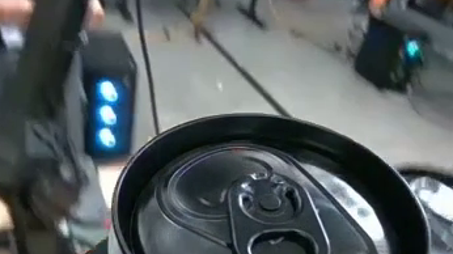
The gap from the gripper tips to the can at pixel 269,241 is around 4 centimeters.
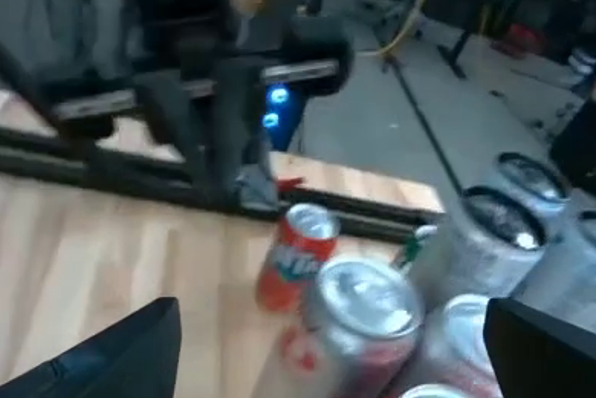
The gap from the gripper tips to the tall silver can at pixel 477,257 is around 18 centimeters.
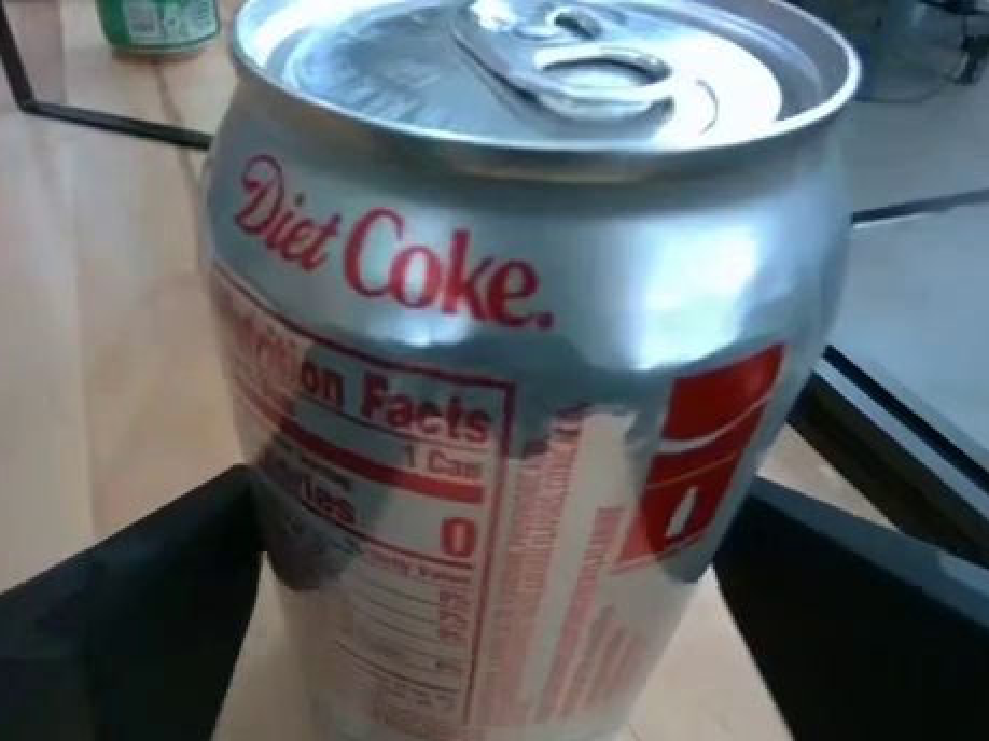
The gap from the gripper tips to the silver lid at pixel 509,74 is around 7 centimeters.
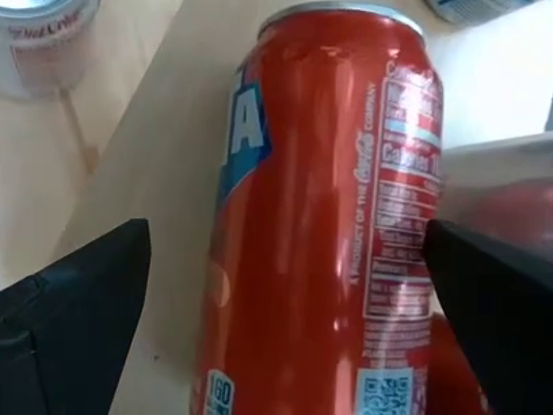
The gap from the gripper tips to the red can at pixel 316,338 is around 2 centimeters.
